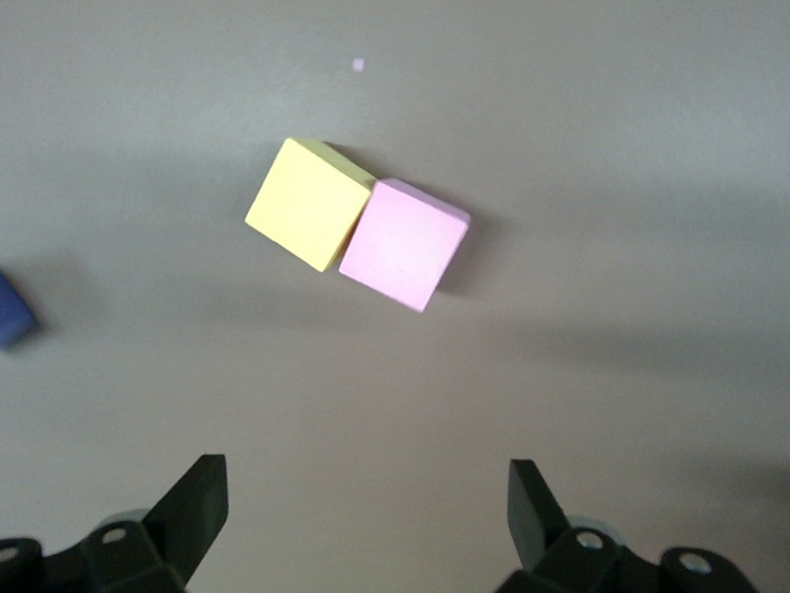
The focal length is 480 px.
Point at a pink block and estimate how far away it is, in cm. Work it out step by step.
Position in the image: (407, 237)
Endpoints: (359, 220), (447, 264)
Apparent size = sqrt((447 - 359)^2 + (264 - 220)^2) = 98 px
Physical size ≈ 5.9 cm
Distance from the camera = focal length * physical size / apparent size = 480 * 5.9 / 98 = 28.9 cm
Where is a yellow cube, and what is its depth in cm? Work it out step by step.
Position in the image: (314, 194)
Endpoints: (267, 176), (353, 223)
Apparent size = sqrt((353 - 267)^2 + (223 - 176)^2) = 98 px
Physical size ≈ 6.0 cm
Distance from the camera = focal length * physical size / apparent size = 480 * 6.0 / 98 = 29.4 cm
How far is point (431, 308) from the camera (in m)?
0.361
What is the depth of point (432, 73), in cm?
31.6
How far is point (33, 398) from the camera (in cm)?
45.1
